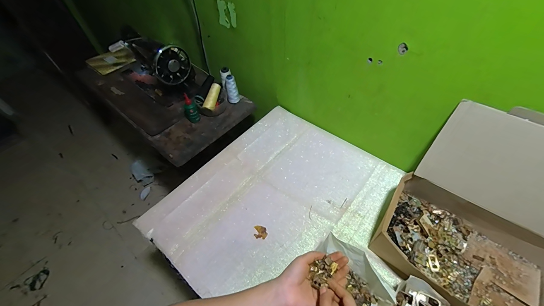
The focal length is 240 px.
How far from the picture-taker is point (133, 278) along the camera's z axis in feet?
3.995

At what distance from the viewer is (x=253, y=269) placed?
0.559 metres

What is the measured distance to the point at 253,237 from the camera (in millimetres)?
609

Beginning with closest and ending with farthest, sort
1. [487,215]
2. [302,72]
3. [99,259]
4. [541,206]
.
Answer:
[541,206], [487,215], [302,72], [99,259]

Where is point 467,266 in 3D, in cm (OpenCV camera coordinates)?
(43.5, 25.3, 52.6)

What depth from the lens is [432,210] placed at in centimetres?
60.3

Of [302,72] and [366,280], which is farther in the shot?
[302,72]

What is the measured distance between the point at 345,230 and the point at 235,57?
2.412ft

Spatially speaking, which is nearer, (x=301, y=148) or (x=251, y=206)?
(x=251, y=206)

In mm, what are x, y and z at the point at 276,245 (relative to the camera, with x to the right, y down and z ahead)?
(11, 231, 593)

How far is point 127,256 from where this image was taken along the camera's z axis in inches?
50.71

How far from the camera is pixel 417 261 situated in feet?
1.649

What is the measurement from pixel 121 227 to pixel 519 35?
176.5 cm

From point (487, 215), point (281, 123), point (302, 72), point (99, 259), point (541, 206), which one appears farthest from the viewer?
point (99, 259)

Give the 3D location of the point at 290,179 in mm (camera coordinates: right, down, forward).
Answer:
(55, 80, 708)

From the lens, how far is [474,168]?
51.0 centimetres

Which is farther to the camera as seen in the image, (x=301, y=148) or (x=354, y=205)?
(x=301, y=148)

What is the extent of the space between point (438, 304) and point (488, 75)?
1.441 feet

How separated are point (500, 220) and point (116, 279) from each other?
1.563m

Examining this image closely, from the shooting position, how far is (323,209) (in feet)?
2.112

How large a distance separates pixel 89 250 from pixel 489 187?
5.796ft

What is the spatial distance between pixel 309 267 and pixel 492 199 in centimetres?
43.1

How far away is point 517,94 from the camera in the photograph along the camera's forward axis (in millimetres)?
435
